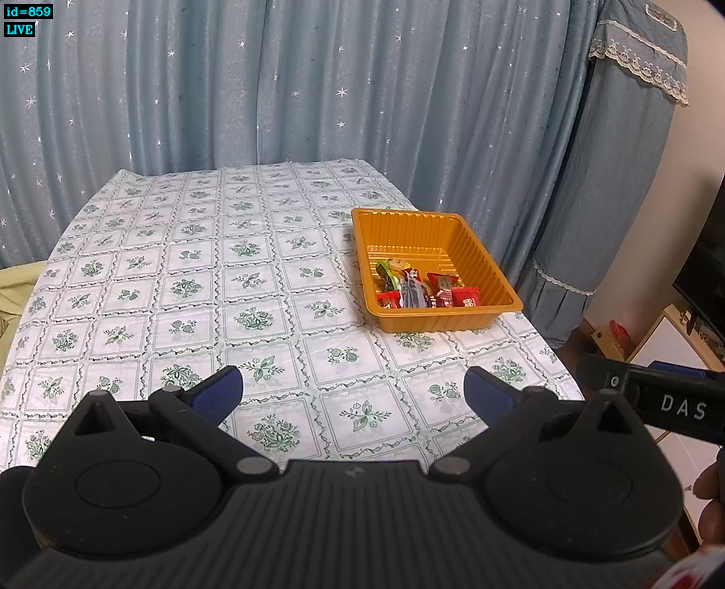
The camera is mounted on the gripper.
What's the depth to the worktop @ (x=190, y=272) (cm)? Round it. approx. 51 cm
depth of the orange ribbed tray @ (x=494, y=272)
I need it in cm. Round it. approx. 48 cm
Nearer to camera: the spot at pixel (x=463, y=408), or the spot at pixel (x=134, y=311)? the spot at pixel (x=463, y=408)
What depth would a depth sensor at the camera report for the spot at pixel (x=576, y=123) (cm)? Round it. approx. 106 cm
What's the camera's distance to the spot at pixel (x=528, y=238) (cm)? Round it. approx. 141 cm
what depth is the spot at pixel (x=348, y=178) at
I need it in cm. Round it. approx. 86 cm
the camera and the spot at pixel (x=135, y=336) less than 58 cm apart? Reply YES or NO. YES
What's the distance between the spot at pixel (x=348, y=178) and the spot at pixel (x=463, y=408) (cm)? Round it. approx. 67 cm
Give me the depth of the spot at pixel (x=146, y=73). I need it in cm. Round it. approx. 66 cm
